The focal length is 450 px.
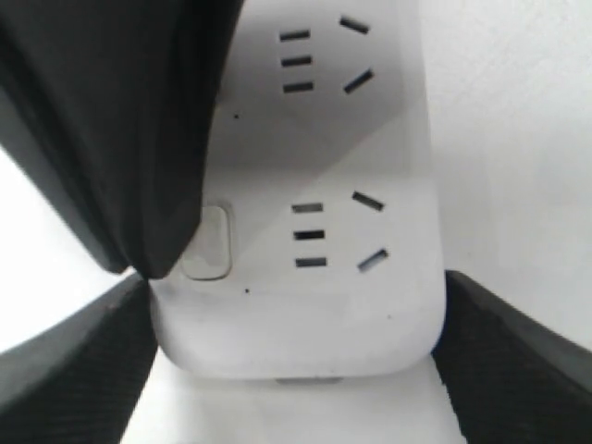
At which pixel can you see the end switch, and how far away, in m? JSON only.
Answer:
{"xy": [209, 243], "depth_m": 0.101}

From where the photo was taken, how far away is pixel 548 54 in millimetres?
131

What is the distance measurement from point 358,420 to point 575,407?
0.251ft

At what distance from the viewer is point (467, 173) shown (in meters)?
0.132

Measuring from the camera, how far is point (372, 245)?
0.319 feet

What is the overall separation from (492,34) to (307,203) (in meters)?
0.082

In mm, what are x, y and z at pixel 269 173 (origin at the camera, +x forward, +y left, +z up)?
(99, 5, 6)

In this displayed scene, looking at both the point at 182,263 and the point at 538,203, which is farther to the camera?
the point at 538,203

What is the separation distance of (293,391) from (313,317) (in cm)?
5.1

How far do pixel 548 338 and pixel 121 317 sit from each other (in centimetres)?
8.4

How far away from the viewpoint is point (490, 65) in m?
0.134

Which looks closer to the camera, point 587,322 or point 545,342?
point 545,342

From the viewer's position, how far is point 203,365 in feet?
0.335

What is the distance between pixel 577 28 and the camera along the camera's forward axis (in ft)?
0.429

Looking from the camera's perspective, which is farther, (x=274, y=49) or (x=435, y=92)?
(x=435, y=92)

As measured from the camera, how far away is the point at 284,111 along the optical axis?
10.0 centimetres

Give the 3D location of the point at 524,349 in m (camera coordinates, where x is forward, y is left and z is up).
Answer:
(0.081, -0.041, -0.026)

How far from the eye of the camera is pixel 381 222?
9.8 centimetres
